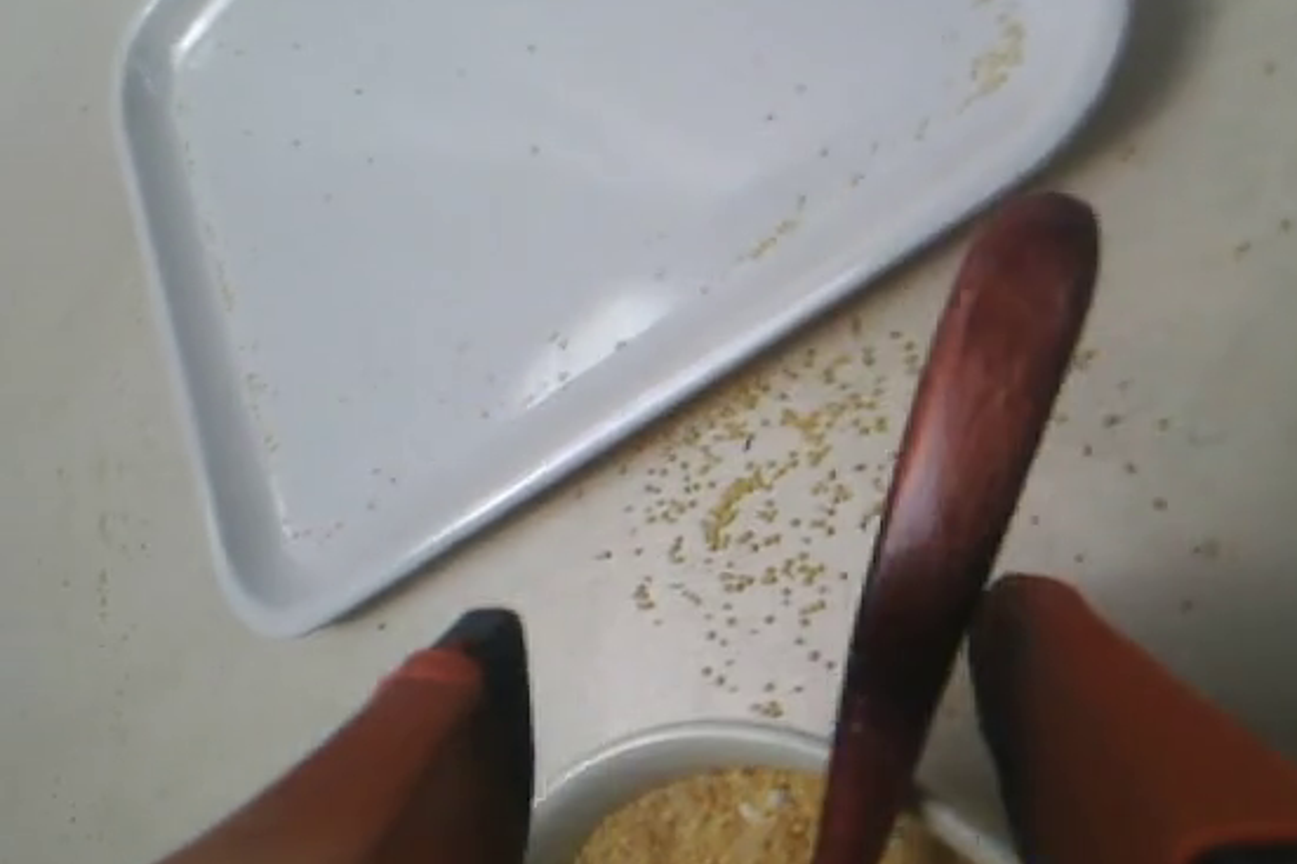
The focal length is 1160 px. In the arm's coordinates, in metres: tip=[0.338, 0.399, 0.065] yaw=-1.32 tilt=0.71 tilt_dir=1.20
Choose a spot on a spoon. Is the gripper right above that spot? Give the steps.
Spoon: at (1018, 304)
Spot straight below the gripper: (1037, 602)
Error right in the image ≈ 0.032 m
Error up in the image ≈ 0.038 m
Image right, in the arm's axes = (cos(yaw), sin(yaw)) = (cos(-1.32), sin(-1.32)) = (0.248, -0.969)
Image up, in the arm's axes = (-sin(yaw), cos(yaw)) = (0.969, 0.248)
Move = error right · image right + error up · image up = 0.032 · (0.248, -0.969) + 0.038 · (0.969, 0.248) = (0.045, -0.022) m
Goal = tip + move = (0.338, 0.399) + (0.045, -0.022) = (0.383, 0.377) m
Length of the move = √(0.045² + (-0.022)²) = 0.050 m
Lined up (within 0.02 m)? 0.050 ≥ 0.02, so no
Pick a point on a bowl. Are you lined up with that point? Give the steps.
Bowl: at (655, 756)
Spot straight below the gripper: (1037, 602)
Error right in the image ≈ -0.037 m
Error up in the image ≈ -0.019 m
Image right, in the arm's axes = (cos(yaw), sin(yaw)) = (cos(-1.32), sin(-1.32)) = (0.248, -0.969)
Image up, in the arm's axes = (-sin(yaw), cos(yaw)) = (0.969, 0.248)
Move = error right · image right + error up · image up = -0.037 · (0.248, -0.969) + (-0.019) · (0.969, 0.248) = (-0.028, 0.031) m
Goal = tip + move = (0.338, 0.399) + (-0.028, 0.031) = (0.310, 0.430) m
Length of the move = √((-0.028)² + 0.031²) = 0.042 m
Lined up (within 0.02 m)? 0.042 ≥ 0.02, so no
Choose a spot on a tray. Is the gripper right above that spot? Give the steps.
Tray: at (504, 144)
Spot straight below the gripper: (1037, 602)
Error right in the image ≈ -0.125 m
Error up in the image ≈ 0.089 m
Image right, in the arm's axes = (cos(yaw), sin(yaw)) = (cos(-1.32), sin(-1.32)) = (0.248, -0.969)
Image up, in the arm's axes = (-sin(yaw), cos(yaw)) = (0.969, 0.248)
Move = error right · image right + error up · image up = -0.125 · (0.248, -0.969) + 0.089 · (0.969, 0.248) = (0.055, 0.143) m
Goal = tip + move = (0.338, 0.399) + (0.055, 0.143) = (0.393, 0.542) m
Length of the move = √(0.055² + 0.143²) = 0.153 m
Lined up (within 0.02 m)? 0.153 ≥ 0.02, so no
